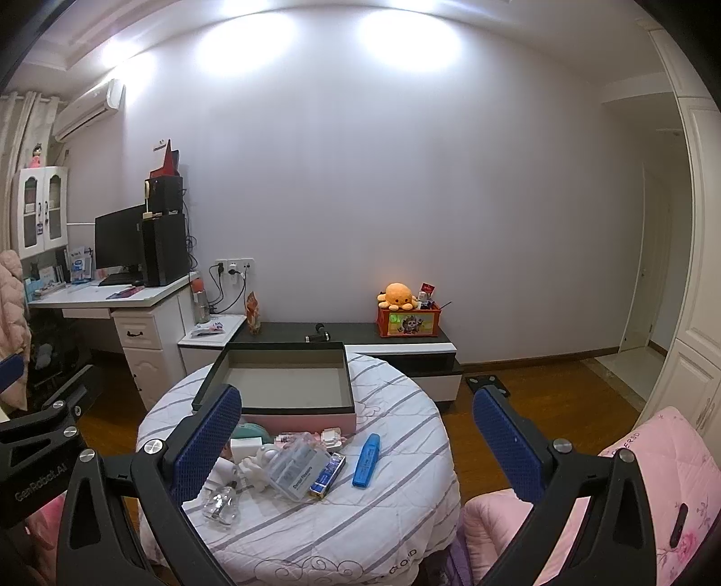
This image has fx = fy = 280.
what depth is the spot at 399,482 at roughly 33.4 cm
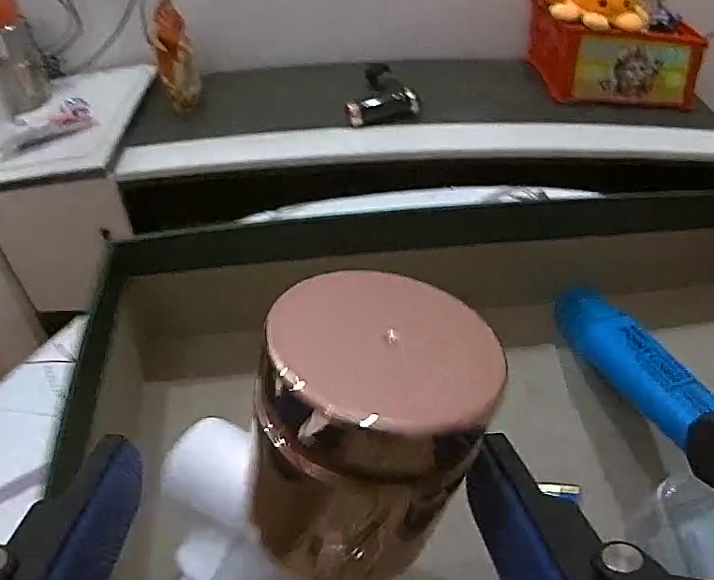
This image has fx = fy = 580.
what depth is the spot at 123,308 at roughly 20.0 cm
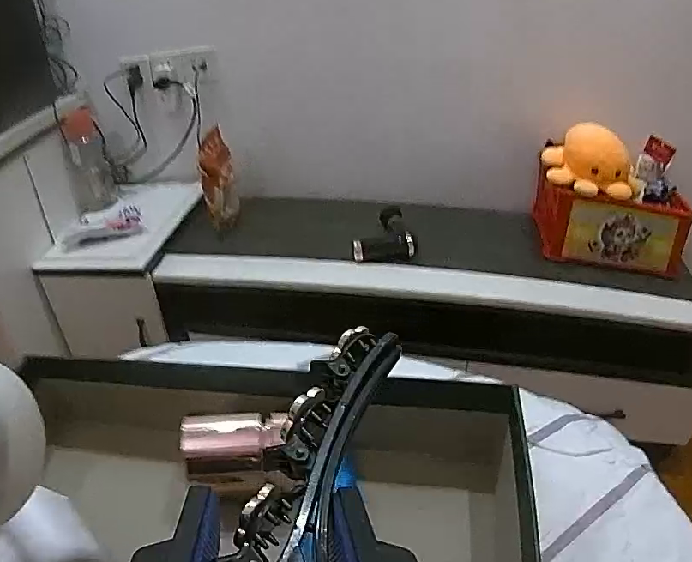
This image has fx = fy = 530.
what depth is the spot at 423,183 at roughly 122.9 cm
